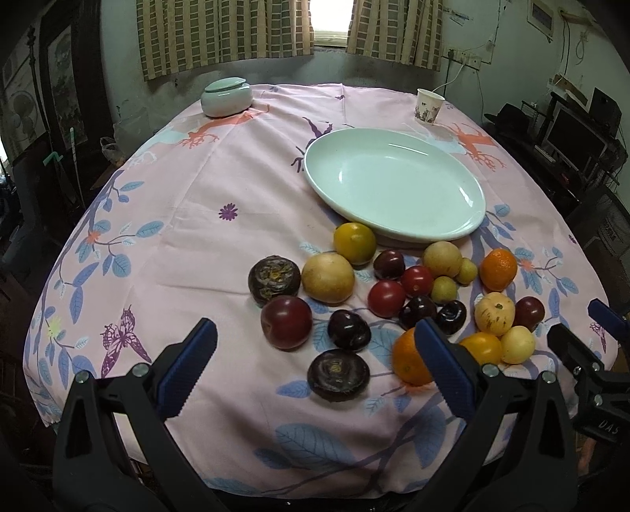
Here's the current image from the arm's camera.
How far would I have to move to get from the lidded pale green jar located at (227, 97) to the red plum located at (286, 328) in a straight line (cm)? 55.4
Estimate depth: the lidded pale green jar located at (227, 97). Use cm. 46.9
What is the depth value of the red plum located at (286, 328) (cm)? 16.3
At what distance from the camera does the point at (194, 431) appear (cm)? 12.0
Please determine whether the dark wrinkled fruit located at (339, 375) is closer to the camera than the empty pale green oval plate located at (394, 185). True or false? true
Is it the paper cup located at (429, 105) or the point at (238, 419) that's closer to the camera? point at (238, 419)
